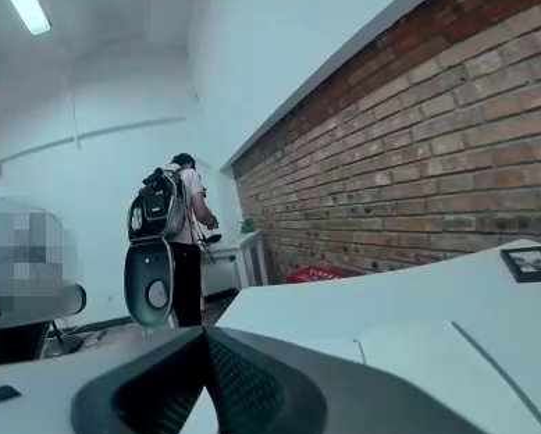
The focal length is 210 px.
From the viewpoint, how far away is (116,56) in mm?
1705

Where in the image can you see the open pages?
(461, 381)

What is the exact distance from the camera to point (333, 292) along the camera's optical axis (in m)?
0.449

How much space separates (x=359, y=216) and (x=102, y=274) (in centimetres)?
225.0

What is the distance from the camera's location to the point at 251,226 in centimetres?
173.2

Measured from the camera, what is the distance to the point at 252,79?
3.856ft

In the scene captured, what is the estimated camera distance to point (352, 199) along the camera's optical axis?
97.2 centimetres

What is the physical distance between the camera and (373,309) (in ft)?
1.153

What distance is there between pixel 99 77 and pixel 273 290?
2.862 metres

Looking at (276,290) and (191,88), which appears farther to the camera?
(191,88)

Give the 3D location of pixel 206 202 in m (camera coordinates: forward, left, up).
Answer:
(2.135, 0.667, 0.160)

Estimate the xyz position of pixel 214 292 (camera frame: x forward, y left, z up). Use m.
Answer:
(2.140, 0.580, -0.835)

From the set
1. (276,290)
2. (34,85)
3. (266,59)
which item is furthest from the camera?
(34,85)

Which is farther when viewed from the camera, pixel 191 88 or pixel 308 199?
pixel 191 88

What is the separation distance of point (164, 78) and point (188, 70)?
325mm

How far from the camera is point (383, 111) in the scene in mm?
741

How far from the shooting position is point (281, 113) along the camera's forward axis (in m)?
1.147

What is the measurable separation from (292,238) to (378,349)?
1.214 meters
